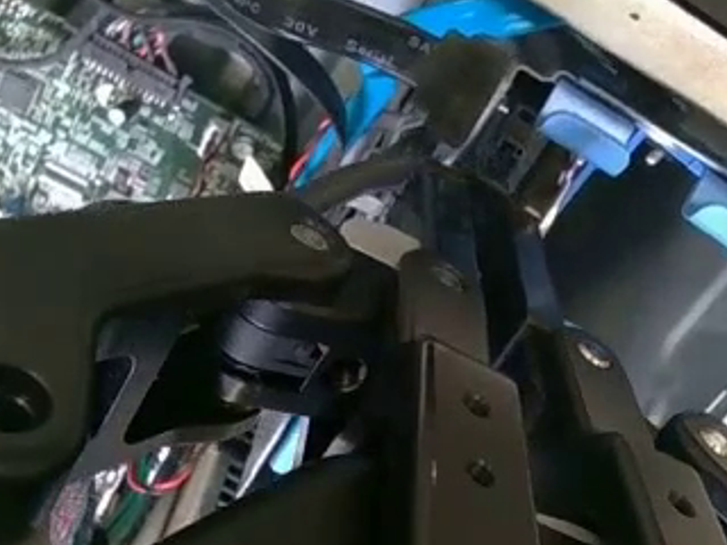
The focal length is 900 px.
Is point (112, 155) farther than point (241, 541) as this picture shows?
Yes

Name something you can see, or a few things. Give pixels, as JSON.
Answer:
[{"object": "black wire plug", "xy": [469, 85]}]

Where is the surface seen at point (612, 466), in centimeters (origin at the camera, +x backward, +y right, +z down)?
(-9.7, 2.7, 2.1)

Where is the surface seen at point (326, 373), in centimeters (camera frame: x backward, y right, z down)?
(-11.2, -0.5, 1.2)

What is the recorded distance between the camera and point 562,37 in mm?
148

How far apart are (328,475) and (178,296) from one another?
24mm

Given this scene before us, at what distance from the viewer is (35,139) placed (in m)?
0.31

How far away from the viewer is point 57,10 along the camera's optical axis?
294mm

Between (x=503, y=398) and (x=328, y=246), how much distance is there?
3.0 cm

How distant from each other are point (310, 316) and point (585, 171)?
3.14 inches

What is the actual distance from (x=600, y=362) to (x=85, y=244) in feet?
0.23

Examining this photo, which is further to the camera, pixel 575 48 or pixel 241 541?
pixel 575 48

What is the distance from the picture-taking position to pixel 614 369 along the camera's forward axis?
123 millimetres

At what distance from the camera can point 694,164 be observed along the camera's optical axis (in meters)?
0.16

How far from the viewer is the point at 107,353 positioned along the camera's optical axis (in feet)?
0.29

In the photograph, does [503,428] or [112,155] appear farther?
[112,155]

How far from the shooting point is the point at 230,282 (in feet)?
0.32

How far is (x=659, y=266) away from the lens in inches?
8.67
